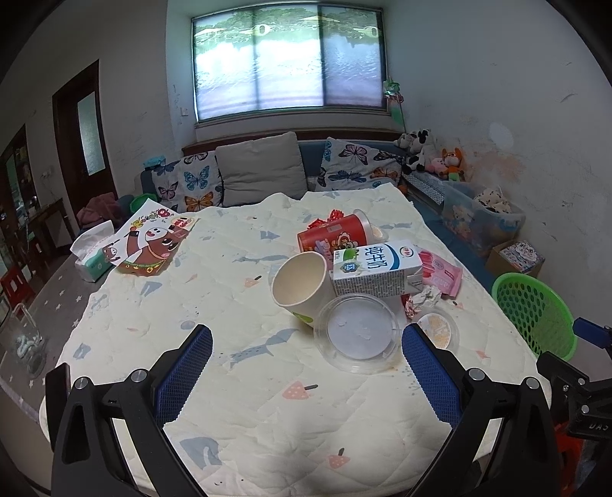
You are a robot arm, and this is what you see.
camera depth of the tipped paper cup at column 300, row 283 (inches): 11.3
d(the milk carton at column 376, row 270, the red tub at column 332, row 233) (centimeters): 13.3
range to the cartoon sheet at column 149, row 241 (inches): 19.1
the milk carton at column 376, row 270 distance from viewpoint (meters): 0.257
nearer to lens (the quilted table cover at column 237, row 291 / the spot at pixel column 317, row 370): spot at pixel column 317, row 370
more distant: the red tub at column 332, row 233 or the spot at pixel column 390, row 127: spot at pixel column 390, row 127
